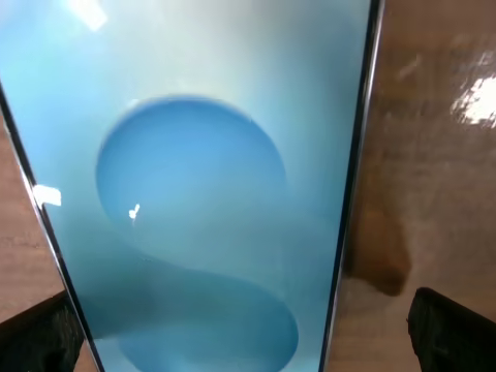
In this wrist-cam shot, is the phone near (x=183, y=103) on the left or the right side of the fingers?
Left
